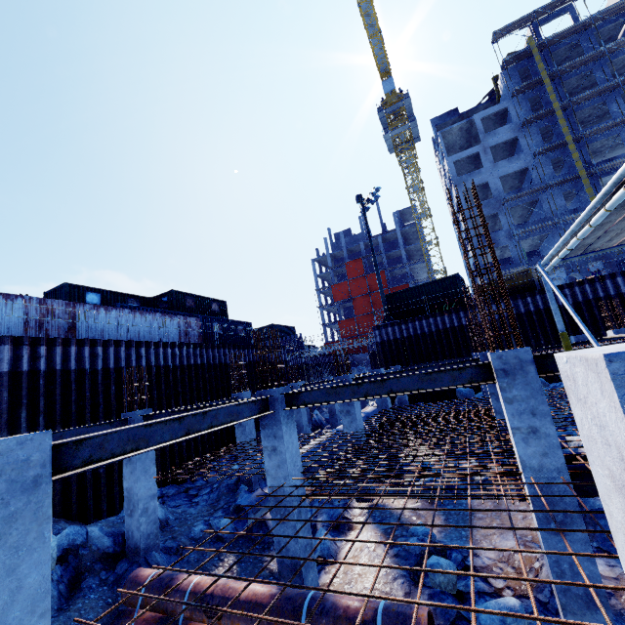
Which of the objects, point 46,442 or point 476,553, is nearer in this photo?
point 46,442

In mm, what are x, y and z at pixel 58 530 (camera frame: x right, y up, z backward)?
(-7772, -6668, -9547)

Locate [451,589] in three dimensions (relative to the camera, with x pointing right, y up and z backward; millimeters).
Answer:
(2705, -5381, -6074)

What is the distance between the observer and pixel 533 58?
117 feet

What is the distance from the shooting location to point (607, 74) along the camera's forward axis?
32531 millimetres

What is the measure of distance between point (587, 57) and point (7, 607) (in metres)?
51.8

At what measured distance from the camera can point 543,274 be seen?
14.2 feet

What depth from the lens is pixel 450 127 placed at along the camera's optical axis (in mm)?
39031

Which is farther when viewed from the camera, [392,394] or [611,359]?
[392,394]

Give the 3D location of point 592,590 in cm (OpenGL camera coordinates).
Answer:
(233, -232, -261)

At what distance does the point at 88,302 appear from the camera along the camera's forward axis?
20.5 meters

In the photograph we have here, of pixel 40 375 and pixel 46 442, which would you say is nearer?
pixel 46 442

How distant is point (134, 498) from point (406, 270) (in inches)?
2397

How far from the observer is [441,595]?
596cm

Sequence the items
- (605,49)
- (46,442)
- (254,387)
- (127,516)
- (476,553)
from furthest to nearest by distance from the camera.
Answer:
(605,49) → (254,387) → (127,516) → (476,553) → (46,442)

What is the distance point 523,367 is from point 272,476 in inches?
216

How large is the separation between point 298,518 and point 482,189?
144ft

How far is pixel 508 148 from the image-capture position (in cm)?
3847

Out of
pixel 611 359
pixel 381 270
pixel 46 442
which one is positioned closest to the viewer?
pixel 611 359

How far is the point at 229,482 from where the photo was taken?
1350 cm

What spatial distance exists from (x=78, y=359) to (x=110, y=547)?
7061 millimetres

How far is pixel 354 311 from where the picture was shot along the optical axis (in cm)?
7119

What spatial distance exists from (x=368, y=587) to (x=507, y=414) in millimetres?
4933
